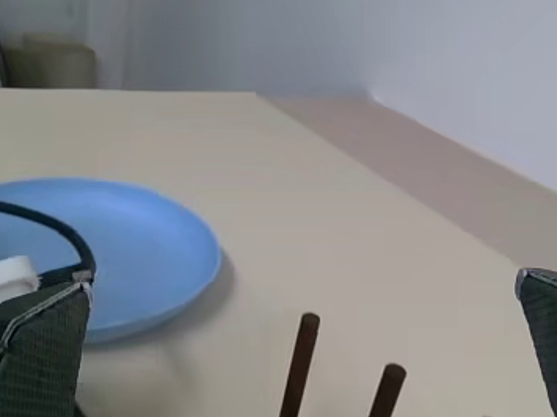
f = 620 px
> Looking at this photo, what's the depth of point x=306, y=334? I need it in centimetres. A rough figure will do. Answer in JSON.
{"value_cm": 23}
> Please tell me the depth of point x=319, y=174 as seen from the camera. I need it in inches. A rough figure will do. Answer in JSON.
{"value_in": 24}
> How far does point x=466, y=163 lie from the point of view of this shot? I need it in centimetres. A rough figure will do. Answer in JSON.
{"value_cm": 73}
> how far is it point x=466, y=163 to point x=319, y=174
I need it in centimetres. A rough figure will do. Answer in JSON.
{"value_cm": 21}
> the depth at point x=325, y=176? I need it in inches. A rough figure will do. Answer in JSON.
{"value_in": 25}
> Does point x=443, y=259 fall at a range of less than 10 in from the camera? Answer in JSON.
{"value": false}
